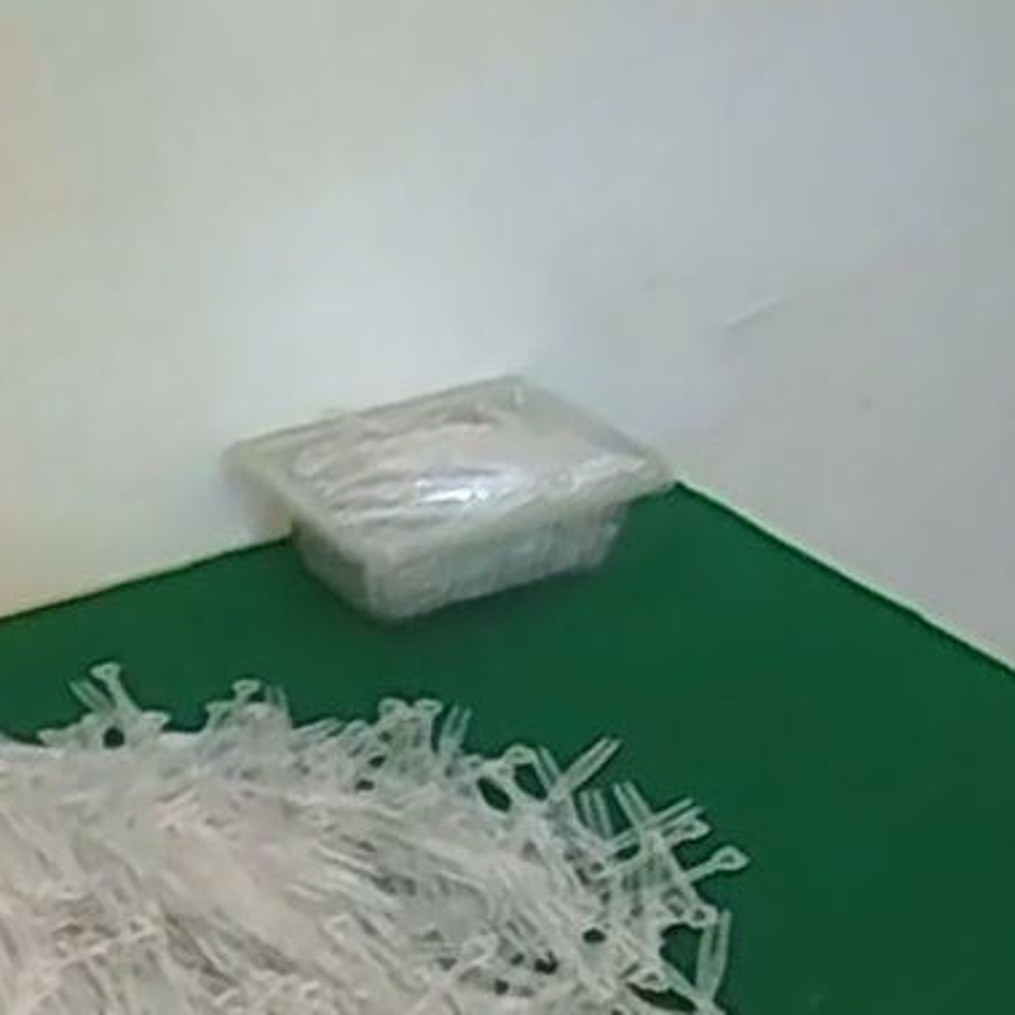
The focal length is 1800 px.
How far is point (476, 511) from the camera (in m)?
0.852
